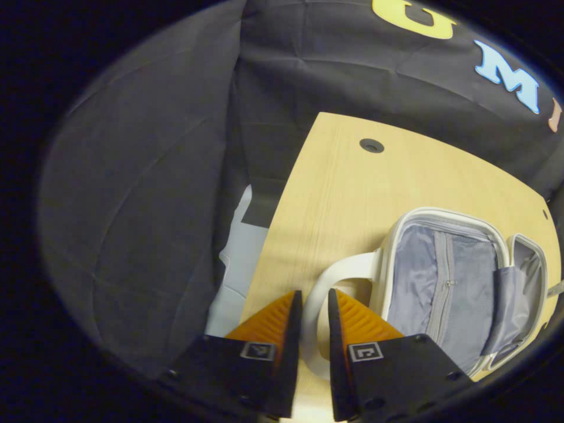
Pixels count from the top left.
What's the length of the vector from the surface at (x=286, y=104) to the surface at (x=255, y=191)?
71.7 cm

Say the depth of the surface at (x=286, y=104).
72.3 cm

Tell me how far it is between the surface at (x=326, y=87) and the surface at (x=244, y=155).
63.4 cm

